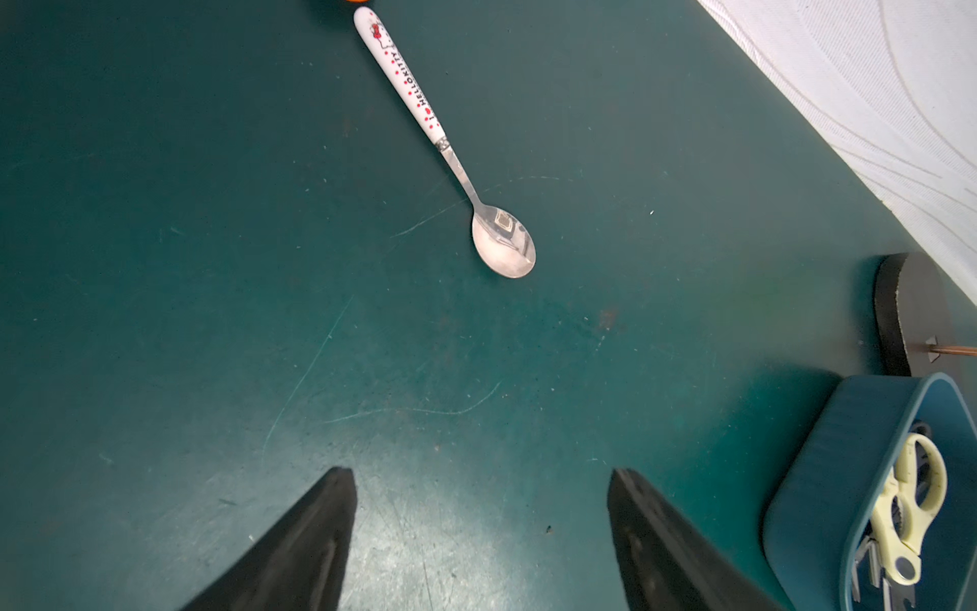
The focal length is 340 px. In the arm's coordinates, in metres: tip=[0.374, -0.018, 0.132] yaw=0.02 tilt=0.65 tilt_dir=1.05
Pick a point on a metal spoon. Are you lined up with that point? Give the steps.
Metal spoon: pixel (503, 248)
Spot straight below the gripper: (411, 401)
Gap right in the image ≈ 0.054 m
Gap up in the image ≈ 0.088 m
Image right, in the arm's axes = (cos(yaw), sin(yaw)) = (cos(0.02), sin(0.02)) = (1.000, 0.020)
Image up, in the arm's axes = (-sin(yaw), cos(yaw)) = (-0.020, 1.000)
Move = gap right × image right + gap up × image up = 0.054 × (1.000, 0.020) + 0.088 × (-0.020, 1.000) = (0.052, 0.089) m
New position = tip + move = (0.374, -0.018) + (0.052, 0.089) = (0.426, 0.071) m
Distance to move = √(0.052² + 0.089²) = 0.103 m
Lined up (within 0.02 m)? 0.103 ≥ 0.02, so no
